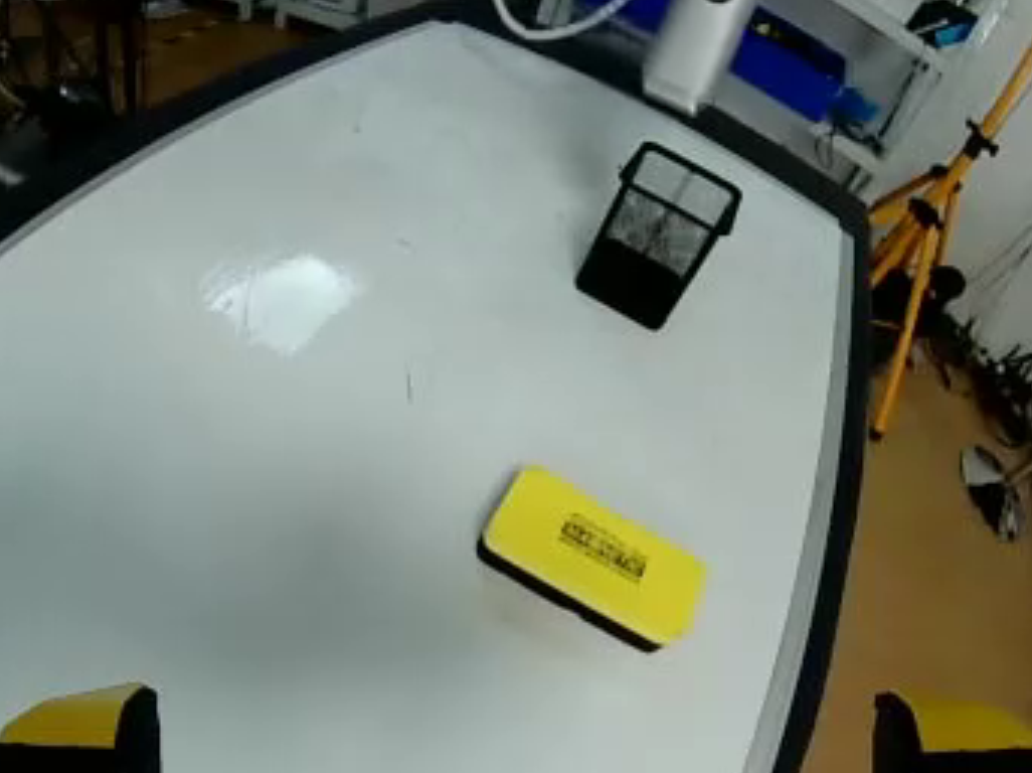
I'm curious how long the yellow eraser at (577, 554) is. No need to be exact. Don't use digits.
eleven centimetres

